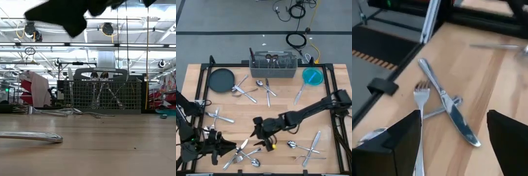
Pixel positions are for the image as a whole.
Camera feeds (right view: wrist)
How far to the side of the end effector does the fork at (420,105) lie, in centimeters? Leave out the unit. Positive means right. -4.4
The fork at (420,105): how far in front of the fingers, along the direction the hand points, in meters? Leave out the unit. 0.157
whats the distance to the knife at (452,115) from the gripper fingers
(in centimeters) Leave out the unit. 15.5
